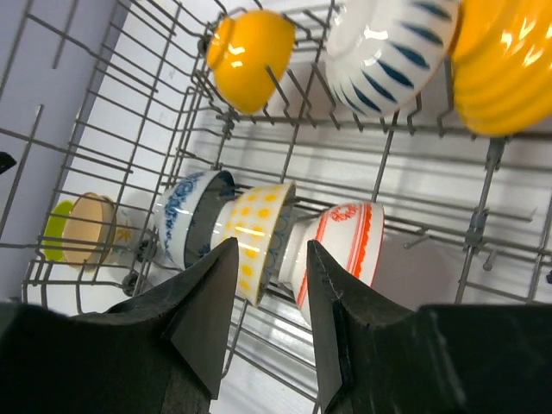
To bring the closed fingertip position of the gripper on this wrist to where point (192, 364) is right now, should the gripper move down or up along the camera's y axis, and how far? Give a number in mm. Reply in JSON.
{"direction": "down", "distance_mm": 20}

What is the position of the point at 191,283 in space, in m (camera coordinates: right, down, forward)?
(-0.025, 0.022, 0.093)

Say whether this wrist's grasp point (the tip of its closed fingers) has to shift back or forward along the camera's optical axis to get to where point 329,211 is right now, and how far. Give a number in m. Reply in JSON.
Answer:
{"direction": "forward", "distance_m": 0.109}

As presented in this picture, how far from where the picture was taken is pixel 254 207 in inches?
10.94

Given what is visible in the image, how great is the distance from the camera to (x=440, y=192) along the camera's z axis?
0.990 ft

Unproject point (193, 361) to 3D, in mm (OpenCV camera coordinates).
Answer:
(-21, 37, 80)

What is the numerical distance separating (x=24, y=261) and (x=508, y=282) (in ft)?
2.93

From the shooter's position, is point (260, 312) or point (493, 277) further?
point (260, 312)

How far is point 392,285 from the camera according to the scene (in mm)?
310

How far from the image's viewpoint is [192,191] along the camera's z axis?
1.063ft

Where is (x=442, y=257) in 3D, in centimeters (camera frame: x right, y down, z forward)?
(13.7, 4.5, 29.2)

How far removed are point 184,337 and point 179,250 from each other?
255 mm

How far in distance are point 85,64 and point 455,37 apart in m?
0.79

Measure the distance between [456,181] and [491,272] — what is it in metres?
0.08

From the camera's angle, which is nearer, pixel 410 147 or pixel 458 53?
pixel 458 53

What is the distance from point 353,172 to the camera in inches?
13.86

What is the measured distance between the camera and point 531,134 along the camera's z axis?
271mm

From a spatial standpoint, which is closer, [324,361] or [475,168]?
[324,361]

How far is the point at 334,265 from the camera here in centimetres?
11.0

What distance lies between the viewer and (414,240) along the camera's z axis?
30.9 centimetres

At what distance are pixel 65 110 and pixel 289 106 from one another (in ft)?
1.96

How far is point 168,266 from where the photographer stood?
483 millimetres

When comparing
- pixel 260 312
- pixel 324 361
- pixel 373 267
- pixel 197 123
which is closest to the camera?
pixel 324 361

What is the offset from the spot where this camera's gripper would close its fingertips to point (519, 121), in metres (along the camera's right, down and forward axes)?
(0.147, -0.069, 0.052)

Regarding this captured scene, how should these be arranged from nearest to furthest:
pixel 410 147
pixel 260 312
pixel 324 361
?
pixel 324 361
pixel 410 147
pixel 260 312

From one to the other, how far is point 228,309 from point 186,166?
0.43m

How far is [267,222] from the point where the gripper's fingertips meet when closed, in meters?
0.12
